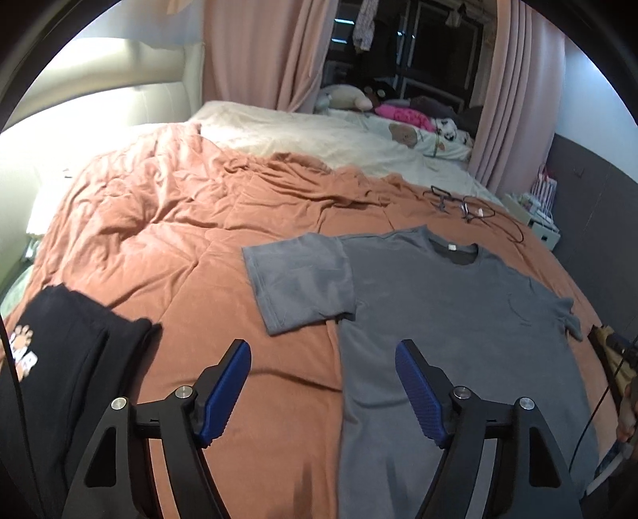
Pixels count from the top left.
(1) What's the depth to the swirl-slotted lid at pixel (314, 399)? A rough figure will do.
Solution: I can't spot any swirl-slotted lid.
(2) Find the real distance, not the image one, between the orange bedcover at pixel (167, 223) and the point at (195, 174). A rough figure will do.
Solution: 0.20m.
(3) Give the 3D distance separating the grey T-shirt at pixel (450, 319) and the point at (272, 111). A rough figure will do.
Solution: 1.21m.
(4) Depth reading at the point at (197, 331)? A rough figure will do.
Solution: 0.29m.
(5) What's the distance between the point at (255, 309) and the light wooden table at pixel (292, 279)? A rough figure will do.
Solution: The camera can't see the light wooden table from here.
